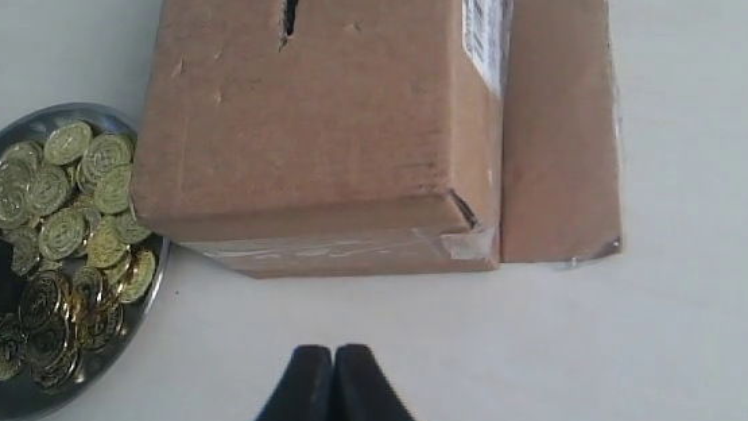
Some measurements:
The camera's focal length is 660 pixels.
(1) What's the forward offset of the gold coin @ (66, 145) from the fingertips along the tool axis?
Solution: 0.325 metres.
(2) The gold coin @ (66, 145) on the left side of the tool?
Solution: Yes.
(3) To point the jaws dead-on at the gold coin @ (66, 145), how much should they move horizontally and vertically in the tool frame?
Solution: 0.168 metres left, 0.041 metres down.
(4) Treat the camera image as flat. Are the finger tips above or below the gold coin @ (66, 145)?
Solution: Below.
